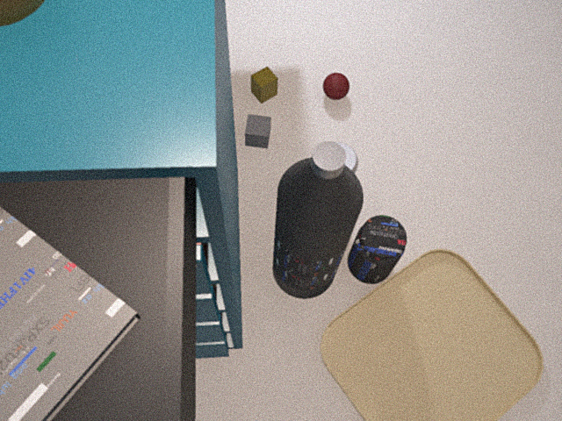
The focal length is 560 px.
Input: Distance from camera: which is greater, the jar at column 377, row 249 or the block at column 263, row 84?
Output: The block
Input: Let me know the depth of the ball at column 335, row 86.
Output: 857 mm
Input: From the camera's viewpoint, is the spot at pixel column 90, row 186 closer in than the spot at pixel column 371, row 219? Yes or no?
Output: Yes
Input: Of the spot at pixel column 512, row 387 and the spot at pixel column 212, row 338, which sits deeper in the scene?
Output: The spot at pixel column 512, row 387
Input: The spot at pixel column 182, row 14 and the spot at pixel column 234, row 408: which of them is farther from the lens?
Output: The spot at pixel column 234, row 408
